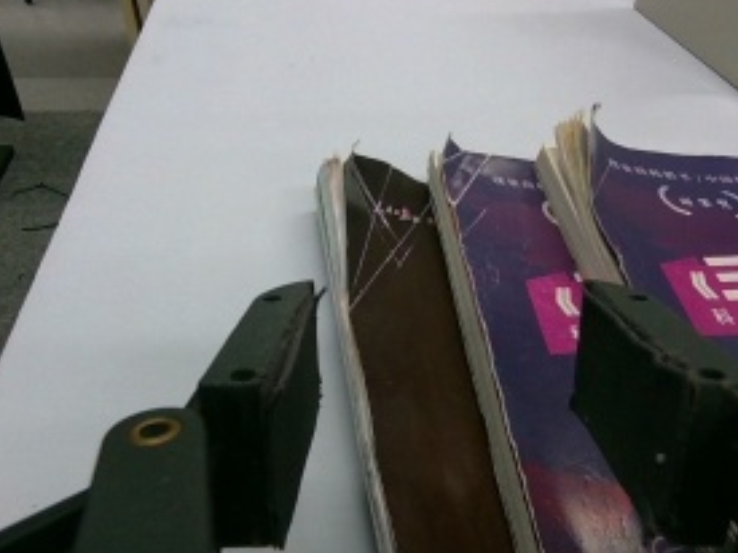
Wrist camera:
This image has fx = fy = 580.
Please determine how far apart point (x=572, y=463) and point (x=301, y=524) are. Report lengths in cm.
5.8cm
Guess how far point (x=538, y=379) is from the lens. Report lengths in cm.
12.9cm
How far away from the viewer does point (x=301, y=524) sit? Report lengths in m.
0.122m
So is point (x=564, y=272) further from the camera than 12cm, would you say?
Yep
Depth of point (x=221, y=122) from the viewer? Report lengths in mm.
238mm
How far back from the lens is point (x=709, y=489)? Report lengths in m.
0.069m
